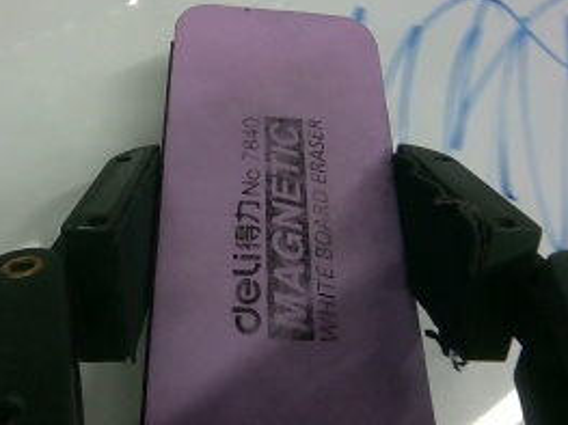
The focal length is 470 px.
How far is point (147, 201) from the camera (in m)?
0.082
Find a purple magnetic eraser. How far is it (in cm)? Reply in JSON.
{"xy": [286, 333], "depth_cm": 7.5}
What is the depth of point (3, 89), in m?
0.132
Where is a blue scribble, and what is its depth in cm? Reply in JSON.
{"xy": [504, 72], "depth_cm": 15.3}
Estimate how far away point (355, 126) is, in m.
0.093
